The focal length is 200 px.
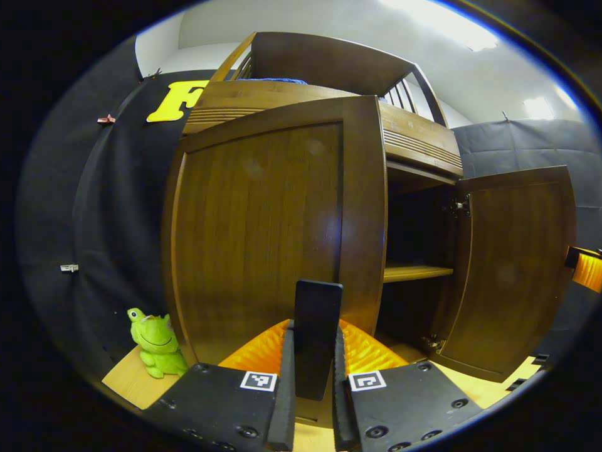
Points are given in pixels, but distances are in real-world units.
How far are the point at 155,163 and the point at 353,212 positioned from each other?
0.825 metres

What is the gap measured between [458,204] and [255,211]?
416 millimetres

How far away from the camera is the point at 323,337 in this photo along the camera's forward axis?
0.108 meters

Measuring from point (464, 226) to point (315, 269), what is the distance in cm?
37.8

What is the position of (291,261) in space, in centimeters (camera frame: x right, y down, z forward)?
(-0.8, 3.3, 16.2)

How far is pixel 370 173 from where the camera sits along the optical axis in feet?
0.470

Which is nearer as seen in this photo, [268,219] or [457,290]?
[268,219]

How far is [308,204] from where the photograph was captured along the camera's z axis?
161 millimetres

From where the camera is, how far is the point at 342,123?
0.508 feet

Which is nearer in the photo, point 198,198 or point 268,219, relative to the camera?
point 268,219

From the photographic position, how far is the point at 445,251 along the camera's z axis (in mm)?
374

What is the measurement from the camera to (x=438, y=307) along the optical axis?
364 mm

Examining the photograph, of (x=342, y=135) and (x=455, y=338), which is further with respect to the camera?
(x=455, y=338)

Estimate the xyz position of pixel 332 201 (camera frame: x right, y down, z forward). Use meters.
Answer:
(0.024, -0.022, 0.156)

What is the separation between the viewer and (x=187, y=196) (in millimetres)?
218

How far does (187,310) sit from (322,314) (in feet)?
0.666

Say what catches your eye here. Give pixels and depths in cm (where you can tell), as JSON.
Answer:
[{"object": "shoe cabinet", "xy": [413, 141], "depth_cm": 31.5}, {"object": "green frog toy", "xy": [156, 342]}]

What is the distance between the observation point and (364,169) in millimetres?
146
